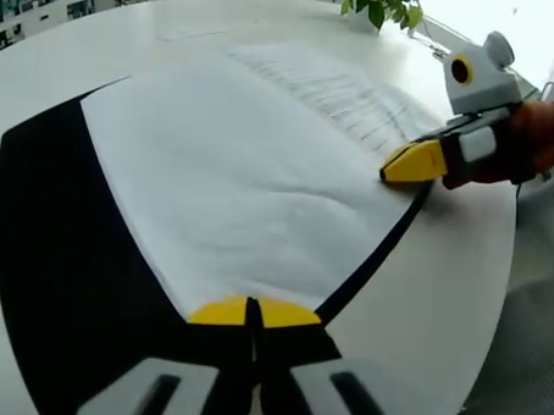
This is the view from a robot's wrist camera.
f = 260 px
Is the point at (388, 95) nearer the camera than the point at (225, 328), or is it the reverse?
the point at (225, 328)
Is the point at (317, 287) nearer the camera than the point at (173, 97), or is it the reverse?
the point at (317, 287)
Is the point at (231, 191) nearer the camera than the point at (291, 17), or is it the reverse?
the point at (231, 191)
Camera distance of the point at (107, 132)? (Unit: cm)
approx. 18.1 centimeters
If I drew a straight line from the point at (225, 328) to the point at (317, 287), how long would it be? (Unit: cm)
approx. 7.0 centimeters
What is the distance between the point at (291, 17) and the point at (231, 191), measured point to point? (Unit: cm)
approx. 67.8 centimeters
